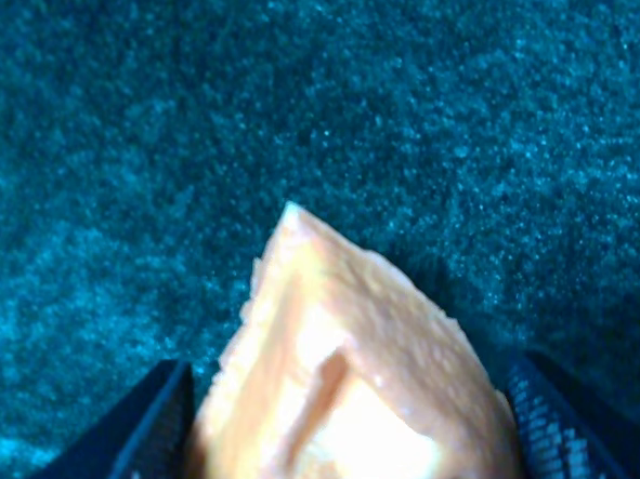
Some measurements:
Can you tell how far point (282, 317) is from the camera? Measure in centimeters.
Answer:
around 9.9 centimeters
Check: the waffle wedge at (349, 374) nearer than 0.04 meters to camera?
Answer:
nope
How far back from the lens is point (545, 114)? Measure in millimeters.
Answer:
around 142 millimeters
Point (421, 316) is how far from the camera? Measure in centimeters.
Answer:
around 10.4 centimeters
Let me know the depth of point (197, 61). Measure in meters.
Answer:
around 0.131 meters
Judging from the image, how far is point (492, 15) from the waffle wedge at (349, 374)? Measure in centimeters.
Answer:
around 8.6 centimeters
